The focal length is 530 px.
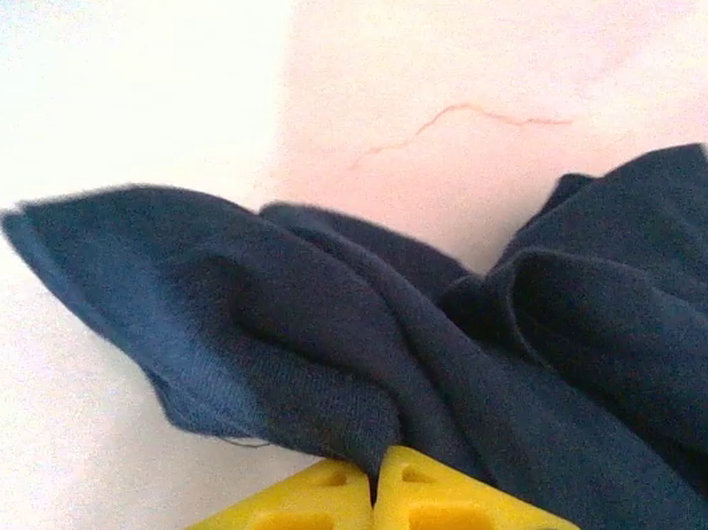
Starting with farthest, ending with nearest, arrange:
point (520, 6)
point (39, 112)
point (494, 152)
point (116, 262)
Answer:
point (520, 6), point (494, 152), point (39, 112), point (116, 262)

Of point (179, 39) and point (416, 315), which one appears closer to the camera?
point (416, 315)

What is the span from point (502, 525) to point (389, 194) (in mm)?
173

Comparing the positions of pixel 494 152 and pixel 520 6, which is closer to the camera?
pixel 494 152

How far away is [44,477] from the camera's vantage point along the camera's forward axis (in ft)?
0.52

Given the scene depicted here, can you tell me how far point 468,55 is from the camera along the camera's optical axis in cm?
26.4

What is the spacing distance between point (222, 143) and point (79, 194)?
0.06 metres

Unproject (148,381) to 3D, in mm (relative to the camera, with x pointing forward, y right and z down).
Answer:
(171, -67, 38)

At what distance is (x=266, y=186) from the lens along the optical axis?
20.9cm

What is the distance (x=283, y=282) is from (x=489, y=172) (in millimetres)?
170

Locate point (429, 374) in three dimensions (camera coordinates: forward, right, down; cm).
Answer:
(11.1, 1.6, 2.3)

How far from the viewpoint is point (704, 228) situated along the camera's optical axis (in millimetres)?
204

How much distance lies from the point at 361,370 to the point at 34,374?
0.12 metres

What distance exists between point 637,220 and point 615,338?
3.21 inches

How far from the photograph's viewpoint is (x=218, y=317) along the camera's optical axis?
0.10m

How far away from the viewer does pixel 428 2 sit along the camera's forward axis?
0.871ft

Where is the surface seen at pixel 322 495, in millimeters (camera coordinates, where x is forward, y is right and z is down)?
(73, -4, 32)

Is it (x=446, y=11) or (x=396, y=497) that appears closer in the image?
(x=396, y=497)

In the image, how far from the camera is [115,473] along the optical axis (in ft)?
0.54

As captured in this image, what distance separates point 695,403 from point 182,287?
0.429 feet

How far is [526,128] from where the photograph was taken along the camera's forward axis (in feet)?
0.86

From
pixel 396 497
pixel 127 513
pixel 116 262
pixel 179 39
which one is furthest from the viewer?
pixel 179 39

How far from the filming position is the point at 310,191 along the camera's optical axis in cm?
21.4
